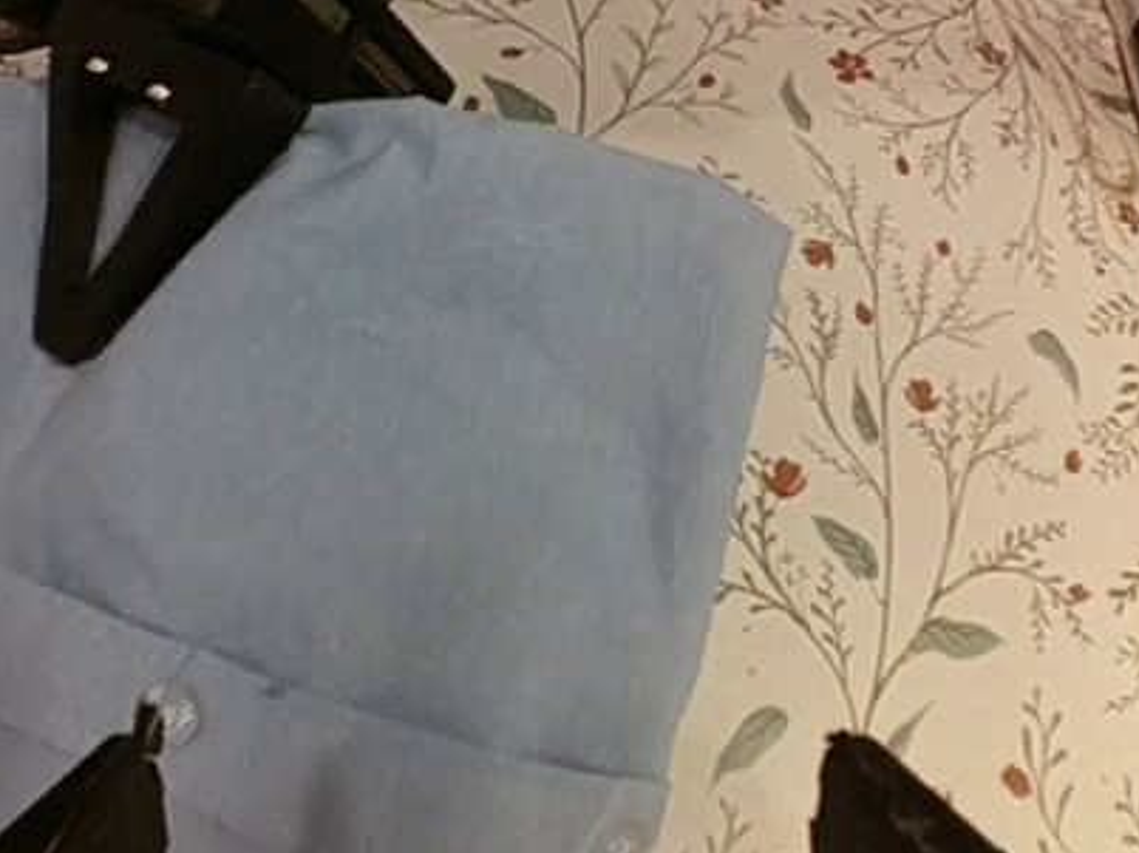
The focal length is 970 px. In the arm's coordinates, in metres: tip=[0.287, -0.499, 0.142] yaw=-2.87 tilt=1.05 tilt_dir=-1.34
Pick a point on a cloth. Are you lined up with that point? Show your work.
Cloth: pixel (383, 500)
Spot straight below the gripper: (456, 831)
Offset right in the image ~ -0.015 m
Offset up in the image ~ 0.060 m
Image right, in the arm's axes = (cos(yaw), sin(yaw)) = (cos(-2.87), sin(-2.87)) = (-0.963, -0.268)
Image up, in the arm's axes = (-sin(yaw), cos(yaw)) = (0.268, -0.963)
Move = offset right * image right + offset up * image up = -0.015 * (-0.963, -0.268) + 0.060 * (0.268, -0.963) = (0.031, -0.054) m
Goal = tip + move = (0.287, -0.499) + (0.031, -0.054) = (0.318, -0.553) m
Length of the move = sqrt(0.031**2 + (-0.054)**2) = 0.062 m
Lined up (within 0.02 m)? 0.062 >= 0.02, so no
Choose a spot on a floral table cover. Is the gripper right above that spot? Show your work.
Floral table cover: pixel (967, 576)
Spot straight below the gripper: (456, 831)
Offset right in the image ~ 0.143 m
Offset up in the image ~ 0.064 m
Image right, in the arm's axes = (cos(yaw), sin(yaw)) = (cos(-2.87), sin(-2.87)) = (-0.963, -0.268)
Image up, in the arm's axes = (-sin(yaw), cos(yaw)) = (0.268, -0.963)
Move = offset right * image right + offset up * image up = 0.143 * (-0.963, -0.268) + 0.064 * (0.268, -0.963) = (-0.121, -0.100) m
Goal = tip + move = (0.287, -0.499) + (-0.121, -0.100) = (0.166, -0.599) m
Length of the move = sqrt((-0.121)**2 + (-0.100)**2) = 0.157 m
Lined up (within 0.02 m)? 0.157 >= 0.02, so no
